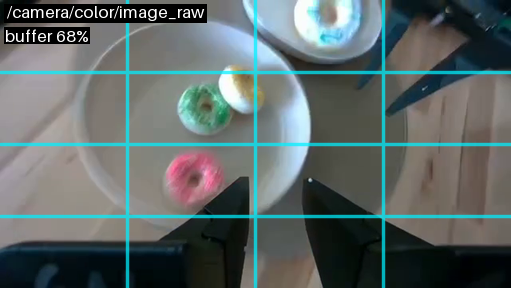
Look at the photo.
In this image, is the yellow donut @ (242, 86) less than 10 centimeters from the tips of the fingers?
No
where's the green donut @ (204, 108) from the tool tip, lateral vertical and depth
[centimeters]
5.9 centimeters left, 0.7 centimeters up and 13.8 centimeters forward from the fingertips.
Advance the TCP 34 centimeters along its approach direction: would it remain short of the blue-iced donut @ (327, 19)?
No
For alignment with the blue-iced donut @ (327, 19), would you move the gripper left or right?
right
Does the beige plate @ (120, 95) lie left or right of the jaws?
left
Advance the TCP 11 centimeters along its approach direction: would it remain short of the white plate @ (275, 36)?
Yes
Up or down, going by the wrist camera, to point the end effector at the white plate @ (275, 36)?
Direction: up.
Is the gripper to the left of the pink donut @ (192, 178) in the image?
No
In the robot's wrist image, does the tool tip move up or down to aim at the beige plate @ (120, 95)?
Looks like up.
